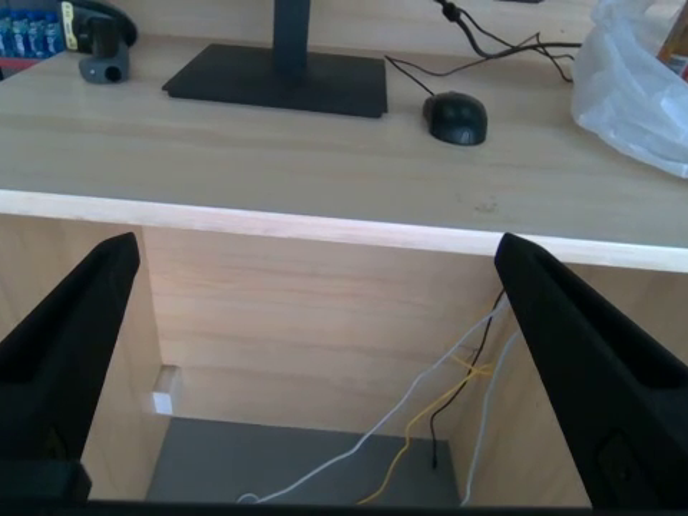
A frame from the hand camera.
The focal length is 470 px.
To drag a cursor across this photo from the mouse to the bottle @ (20, 30), which way would you move the mouse, left or right?
Answer:
left
Is a rightward move in the image the correct choice for getting from the bottle @ (20, 30) to the mouse?
Answer:
yes
If only the left half of the picture were kept, would the handheld barcode scanner be cropped out?
Answer:
no
If the items were listed from top to bottom as they appear in the image, would the bottle @ (20, 30) come after the mouse?
Answer:
no
If a second camera were placed far out along the first camera's view direction, facing back at it, which object would it see as more distant, the mouse or the bottle @ (20, 30)?
Answer:
the mouse
